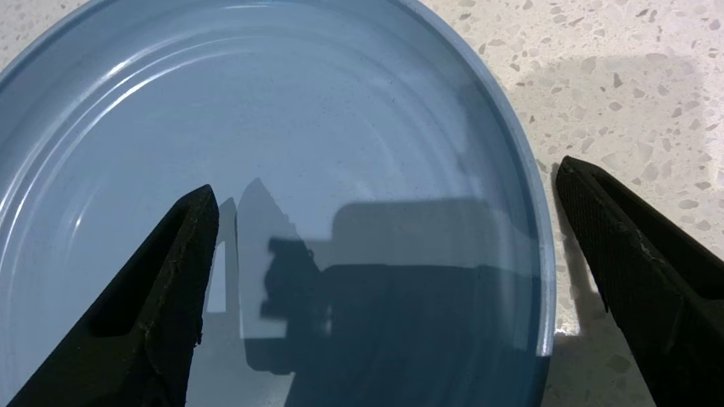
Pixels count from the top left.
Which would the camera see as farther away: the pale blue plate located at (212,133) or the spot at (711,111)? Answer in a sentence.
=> When the pale blue plate located at (212,133) and the spot at (711,111) are compared by camera distance, the farther is the pale blue plate located at (212,133).
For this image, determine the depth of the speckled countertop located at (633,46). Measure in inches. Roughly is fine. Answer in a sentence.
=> The camera sees the speckled countertop located at (633,46) at a depth of 5 inches.
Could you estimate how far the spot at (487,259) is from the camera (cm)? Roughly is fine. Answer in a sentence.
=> The spot at (487,259) sits 12 centimeters from the camera.
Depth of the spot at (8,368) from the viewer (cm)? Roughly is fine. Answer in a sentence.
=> From the lens, the spot at (8,368) is about 15 centimeters away.
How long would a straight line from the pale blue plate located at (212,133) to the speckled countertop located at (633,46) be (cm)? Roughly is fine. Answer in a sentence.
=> A straight line from the pale blue plate located at (212,133) to the speckled countertop located at (633,46) would be 14 centimeters long.
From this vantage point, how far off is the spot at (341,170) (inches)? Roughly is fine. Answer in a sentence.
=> The spot at (341,170) appears at a camera distance of 6 inches.
